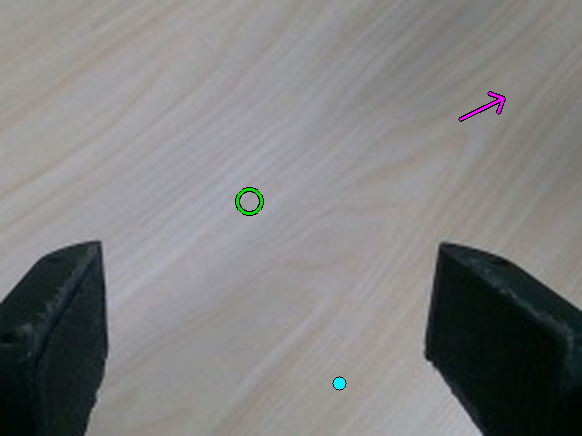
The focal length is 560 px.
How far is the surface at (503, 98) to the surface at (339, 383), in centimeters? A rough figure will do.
18 centimetres

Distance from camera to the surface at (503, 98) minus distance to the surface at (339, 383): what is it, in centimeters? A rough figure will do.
8 centimetres

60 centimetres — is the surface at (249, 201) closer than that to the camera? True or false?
true

